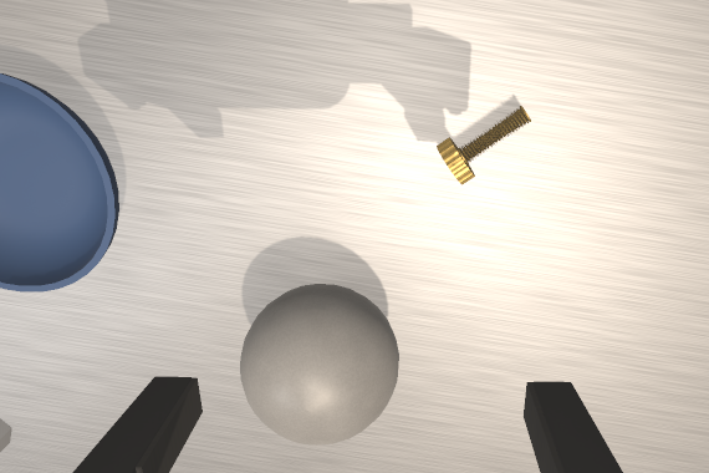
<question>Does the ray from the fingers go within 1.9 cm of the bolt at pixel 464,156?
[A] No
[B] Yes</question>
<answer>A</answer>
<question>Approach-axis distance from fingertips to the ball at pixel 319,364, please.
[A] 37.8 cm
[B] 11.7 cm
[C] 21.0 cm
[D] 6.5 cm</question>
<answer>D</answer>
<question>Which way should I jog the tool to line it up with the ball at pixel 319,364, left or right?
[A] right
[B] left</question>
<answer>B</answer>
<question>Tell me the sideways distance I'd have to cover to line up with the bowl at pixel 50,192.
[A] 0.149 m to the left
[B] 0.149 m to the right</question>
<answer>A</answer>
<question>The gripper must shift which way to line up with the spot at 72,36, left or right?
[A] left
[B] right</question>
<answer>A</answer>
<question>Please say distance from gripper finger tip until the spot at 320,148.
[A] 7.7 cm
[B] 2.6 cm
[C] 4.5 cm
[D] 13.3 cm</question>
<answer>D</answer>
